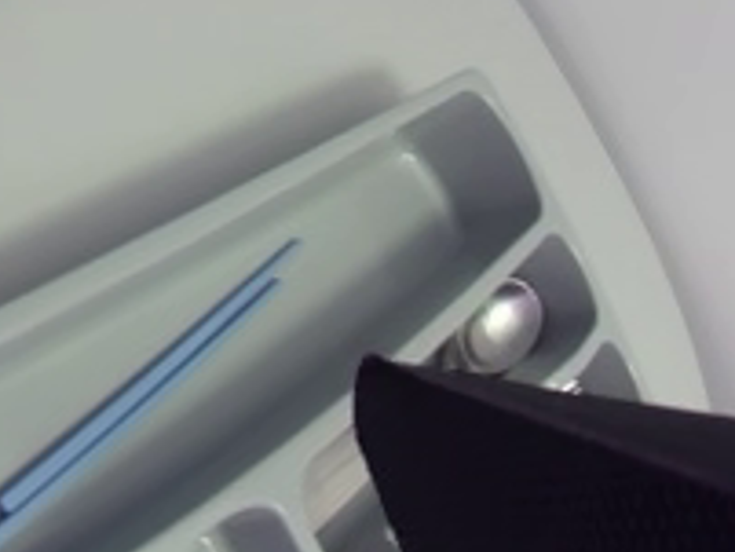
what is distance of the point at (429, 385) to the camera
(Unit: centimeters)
The camera is 9.3 centimeters from the point at (429, 385).
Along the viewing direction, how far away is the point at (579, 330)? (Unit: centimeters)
It's about 42.9 centimeters away.
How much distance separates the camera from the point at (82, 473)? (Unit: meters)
About 0.258 meters.
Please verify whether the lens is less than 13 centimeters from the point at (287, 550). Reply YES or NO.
NO
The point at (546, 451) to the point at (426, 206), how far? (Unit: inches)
The distance is about 14.8 inches.
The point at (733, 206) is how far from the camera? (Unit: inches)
The depth is 25.0 inches.
